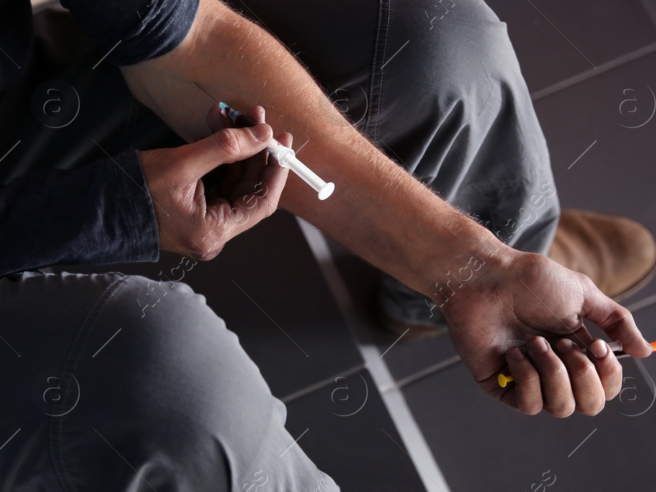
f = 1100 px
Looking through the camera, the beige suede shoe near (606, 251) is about 1011 mm away.
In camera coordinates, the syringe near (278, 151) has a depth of 734 mm.
